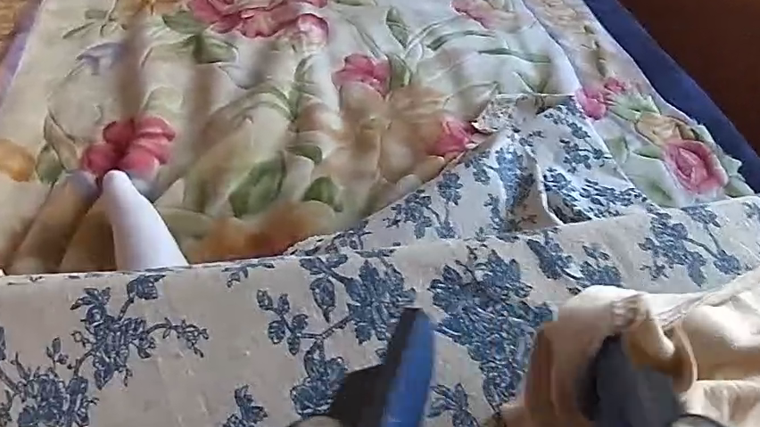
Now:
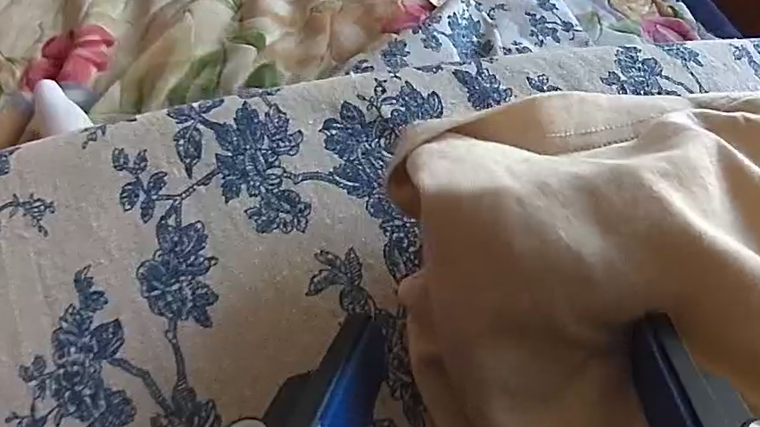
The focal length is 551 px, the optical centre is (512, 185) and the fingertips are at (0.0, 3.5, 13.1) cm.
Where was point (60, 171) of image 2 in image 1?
[209, 304]
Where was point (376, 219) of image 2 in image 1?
[476, 362]
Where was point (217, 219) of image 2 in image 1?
[353, 357]
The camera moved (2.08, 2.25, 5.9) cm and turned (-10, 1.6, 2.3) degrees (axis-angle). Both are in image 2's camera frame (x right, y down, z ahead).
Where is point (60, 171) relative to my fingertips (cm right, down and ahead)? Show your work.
Same point in image 1: (209, 304)
Lens distortion: too large to triangulate
Depth ≈ 13.0 cm
Right of the camera ≈ -14.3 cm
Down from the camera ≈ -0.4 cm
Offset = (right, down, depth) - fingertips = (-14.3, -0.4, 13.0) - (0.0, 3.5, 13.1) = (-14.3, -3.9, -0.1) cm
If I closed now, would that point be between the fingertips? no
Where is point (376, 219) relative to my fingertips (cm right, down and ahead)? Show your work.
Same point in image 1: (476, 362)
Lens distortion: small
Without the rotation = (476, 362) rotated by (10, -1.6, -2.3) degrees = (467, 262)
Shift in x = 467 - 376 = 91 px
Pixels from centre = 467 - 512 = -45 px
Depth = (focal length × move right - pixels from centre × move ahead) / shift = (551 × 2.08 - (-45) × 5.9) / 91 = (1146.08 - (-265.5)) / 91 = 1411.58 / 91 = 15.5 cm
Right of the camera = (x - centre x) × depth / focal length = (376 - 512) × 15.5 / 551 = -3.8 cm
Down from the camera = (y - centre y) × depth / focal length = (219 - 185) × 15.5 / 551 = 1.0 cm
Offset = (right, down, depth) - fingertips = (-3.8, 1.0, 15.5) - (0.0, 3.5, 13.1) = (-3.8, -2.5, 2.4) cm
If I closed now, would that point be between the fingertips? no
